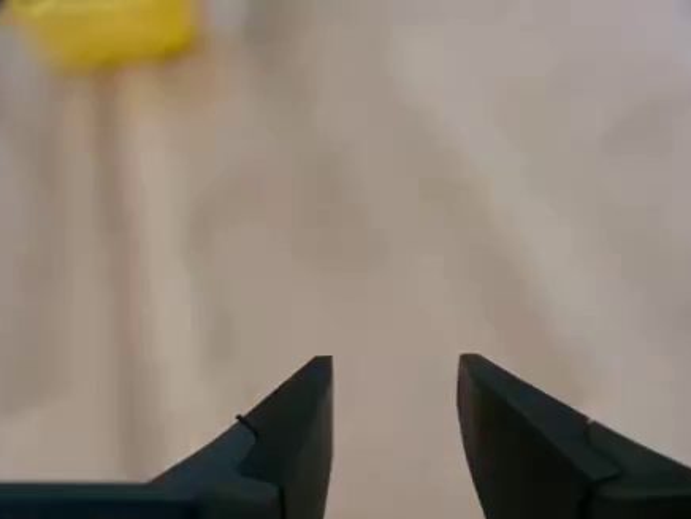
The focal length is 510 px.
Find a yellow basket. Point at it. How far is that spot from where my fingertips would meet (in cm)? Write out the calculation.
Where the fingertips would meet: pixel (395, 373), depth ≈ 10.9 cm
Yellow basket: pixel (91, 32), depth ≈ 43.8 cm
Ahead = object depth − fingertip depth = 43.8 − 10.9 = 32.9 cm
Right of the fingertips ≈ -23.2 cm
Down from the fingertips ≈ -23.9 cm
Distance = √(ahead² + right² + down²) = √(32.9² + (-23.2)² + (-23.9)²) = 46.8 cm
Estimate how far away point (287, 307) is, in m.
0.305
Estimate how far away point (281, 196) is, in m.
0.351
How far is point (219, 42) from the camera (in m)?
0.454
